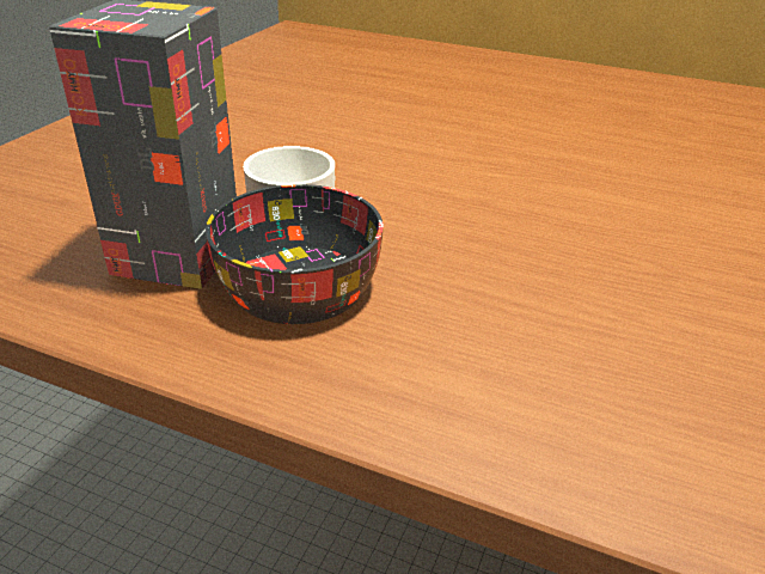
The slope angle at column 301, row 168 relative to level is 88 deg.
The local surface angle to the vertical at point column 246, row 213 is 6 deg.
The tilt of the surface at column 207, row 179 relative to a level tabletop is 90 deg.
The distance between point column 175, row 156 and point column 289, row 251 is 12 cm.
